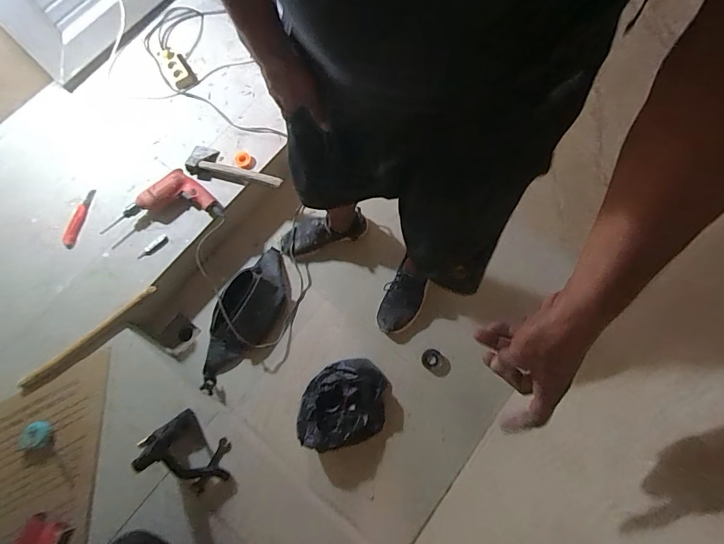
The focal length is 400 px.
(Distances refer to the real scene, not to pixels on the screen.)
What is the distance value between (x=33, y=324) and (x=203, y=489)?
28.36 inches

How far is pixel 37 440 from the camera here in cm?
102.8

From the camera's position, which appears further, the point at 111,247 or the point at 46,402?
the point at 111,247

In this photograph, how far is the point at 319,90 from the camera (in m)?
0.548

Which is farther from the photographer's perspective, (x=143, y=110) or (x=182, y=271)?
(x=143, y=110)

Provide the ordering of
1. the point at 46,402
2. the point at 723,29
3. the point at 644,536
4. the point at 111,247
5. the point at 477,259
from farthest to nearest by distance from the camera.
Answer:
the point at 111,247 → the point at 46,402 → the point at 477,259 → the point at 644,536 → the point at 723,29

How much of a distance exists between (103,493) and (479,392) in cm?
101.9

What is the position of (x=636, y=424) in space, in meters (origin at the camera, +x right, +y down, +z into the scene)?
(0.379, 0.209, 0.547)

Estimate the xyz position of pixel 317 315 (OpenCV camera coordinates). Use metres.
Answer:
(-0.137, 0.135, 1.236)

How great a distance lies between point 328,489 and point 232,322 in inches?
20.84

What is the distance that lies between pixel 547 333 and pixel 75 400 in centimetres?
120.3

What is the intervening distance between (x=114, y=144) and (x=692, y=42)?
148.6cm

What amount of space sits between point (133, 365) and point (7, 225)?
2.015ft

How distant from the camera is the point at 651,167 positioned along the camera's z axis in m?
0.315

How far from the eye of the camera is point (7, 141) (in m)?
1.376

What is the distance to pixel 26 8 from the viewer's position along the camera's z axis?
1.235m

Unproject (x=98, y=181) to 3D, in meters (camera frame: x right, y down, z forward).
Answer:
(-0.850, -0.291, 1.278)

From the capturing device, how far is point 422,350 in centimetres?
119.4

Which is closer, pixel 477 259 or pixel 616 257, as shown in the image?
pixel 616 257

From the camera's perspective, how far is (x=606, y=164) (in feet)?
2.964

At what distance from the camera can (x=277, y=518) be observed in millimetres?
1003

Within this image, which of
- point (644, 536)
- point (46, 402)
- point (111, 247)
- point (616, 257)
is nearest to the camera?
point (616, 257)

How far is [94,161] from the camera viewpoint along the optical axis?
1308mm
